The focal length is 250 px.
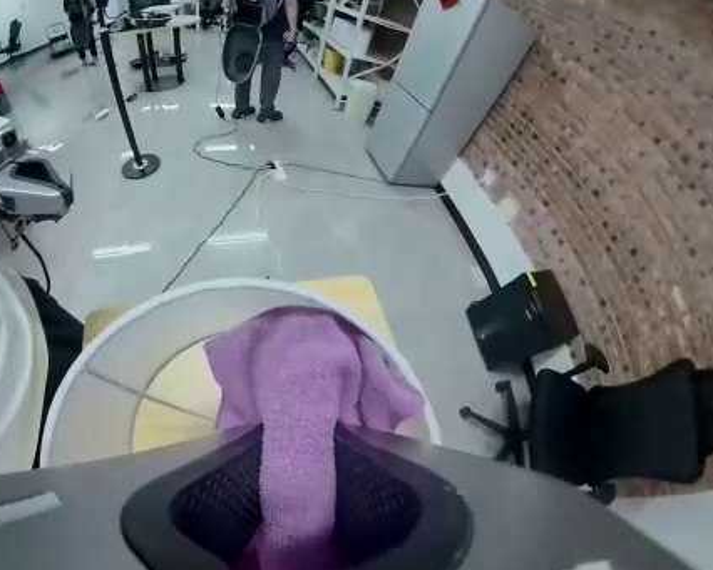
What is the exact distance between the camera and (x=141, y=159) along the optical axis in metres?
1.30

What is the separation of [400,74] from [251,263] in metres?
1.71

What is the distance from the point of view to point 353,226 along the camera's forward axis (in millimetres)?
1677

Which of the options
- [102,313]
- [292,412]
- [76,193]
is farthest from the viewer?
[76,193]

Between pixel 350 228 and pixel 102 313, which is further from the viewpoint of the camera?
pixel 350 228

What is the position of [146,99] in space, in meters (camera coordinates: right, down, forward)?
(-2.082, -2.065, 1.763)

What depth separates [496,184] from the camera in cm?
177.2

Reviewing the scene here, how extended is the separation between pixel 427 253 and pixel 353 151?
3.740 ft

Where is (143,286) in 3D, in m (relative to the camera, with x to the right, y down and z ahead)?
(-1.075, -0.006, 0.999)

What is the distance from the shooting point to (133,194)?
1213 millimetres

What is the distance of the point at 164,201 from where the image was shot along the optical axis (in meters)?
1.28

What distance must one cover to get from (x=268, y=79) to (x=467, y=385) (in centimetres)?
265.7

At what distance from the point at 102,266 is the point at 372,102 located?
108.85 inches

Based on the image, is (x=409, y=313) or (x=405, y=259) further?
(x=405, y=259)

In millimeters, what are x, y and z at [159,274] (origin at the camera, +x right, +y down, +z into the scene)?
(-1009, -67, 1061)

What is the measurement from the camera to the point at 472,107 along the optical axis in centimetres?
156.7

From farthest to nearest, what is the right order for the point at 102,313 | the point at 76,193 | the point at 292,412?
the point at 76,193 > the point at 102,313 > the point at 292,412

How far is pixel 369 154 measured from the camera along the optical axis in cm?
220.6

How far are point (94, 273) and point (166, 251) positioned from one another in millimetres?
441

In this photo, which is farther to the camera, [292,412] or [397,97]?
[397,97]

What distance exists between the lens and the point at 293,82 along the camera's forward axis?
8.695 ft

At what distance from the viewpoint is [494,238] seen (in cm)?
183.5

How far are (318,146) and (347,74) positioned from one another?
1031 millimetres
